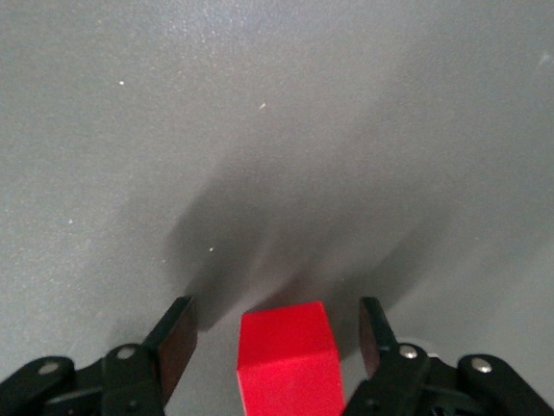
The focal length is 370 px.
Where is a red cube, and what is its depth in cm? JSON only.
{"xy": [287, 359], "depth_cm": 11.9}
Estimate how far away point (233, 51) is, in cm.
13.1
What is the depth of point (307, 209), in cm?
14.5
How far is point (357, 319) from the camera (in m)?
0.156
